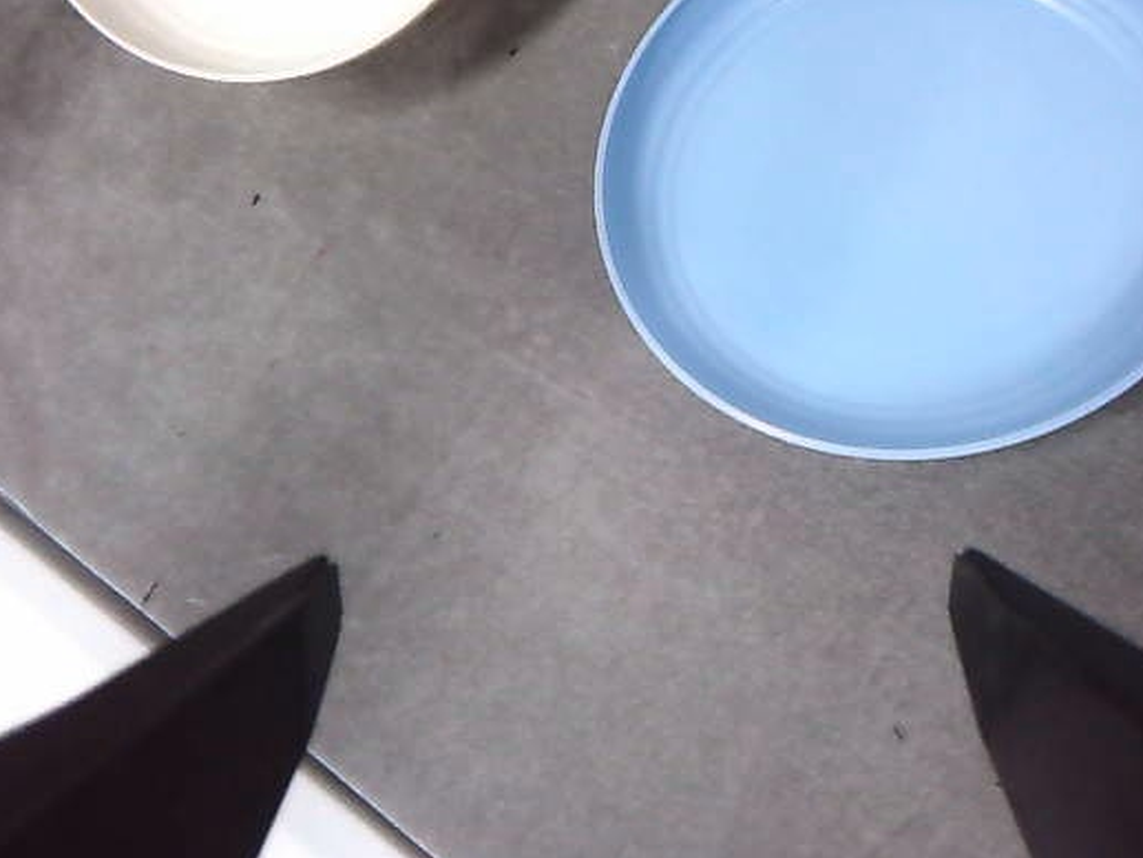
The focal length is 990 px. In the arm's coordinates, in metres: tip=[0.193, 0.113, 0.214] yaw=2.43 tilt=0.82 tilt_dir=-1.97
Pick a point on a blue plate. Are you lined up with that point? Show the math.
Blue plate: at (927, 160)
Where the gripper would land if lowered straight down: (850, 690)
Offset right in the picture: about 0.038 m
Offset up in the picture: about 0.165 m
Picture right, in the arm's axes = (cos(yaw), sin(yaw)) = (cos(2.43), sin(2.43)) = (-0.757, 0.653)
Picture up, in the arm's axes = (-sin(yaw), cos(yaw)) = (-0.653, -0.757)
Move = offset right * picture right + offset up * picture up = 0.038 * (-0.757, 0.653) + 0.165 * (-0.653, -0.757) = (-0.137, -0.100) m
New position = tip + move = (0.193, 0.113) + (-0.137, -0.100) = (0.056, 0.013) m
Distance to move = sqrt((-0.137)^2 + (-0.100)^2) = 0.170 m
Lined up (within 0.02 m)? 0.170 >= 0.02, so no
